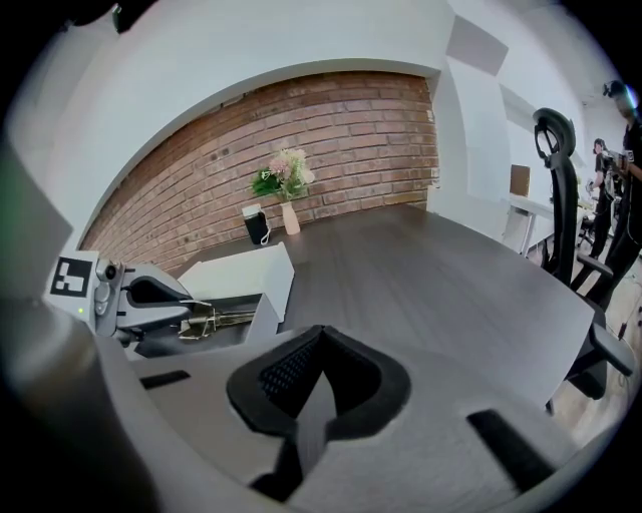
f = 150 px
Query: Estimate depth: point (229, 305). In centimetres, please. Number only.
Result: 22.1
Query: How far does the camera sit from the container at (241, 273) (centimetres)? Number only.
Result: 25.5
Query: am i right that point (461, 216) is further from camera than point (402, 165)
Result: No
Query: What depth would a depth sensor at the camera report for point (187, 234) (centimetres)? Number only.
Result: 73.3
